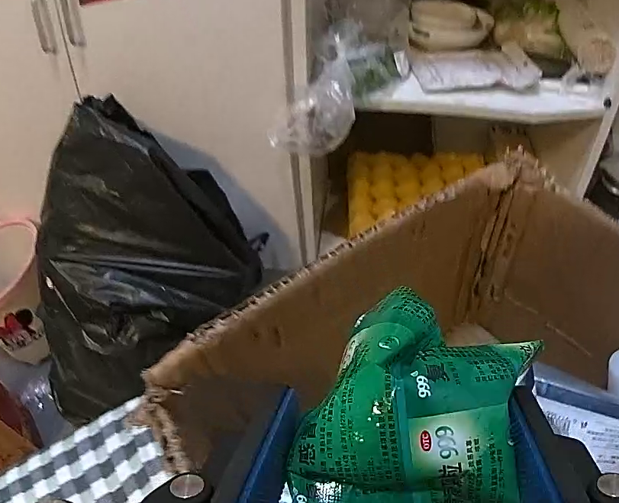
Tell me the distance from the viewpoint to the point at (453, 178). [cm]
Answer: Around 92.8 cm.
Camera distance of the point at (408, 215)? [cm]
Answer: I'd estimate 20.7 cm.
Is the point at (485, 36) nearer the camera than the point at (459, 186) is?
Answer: no
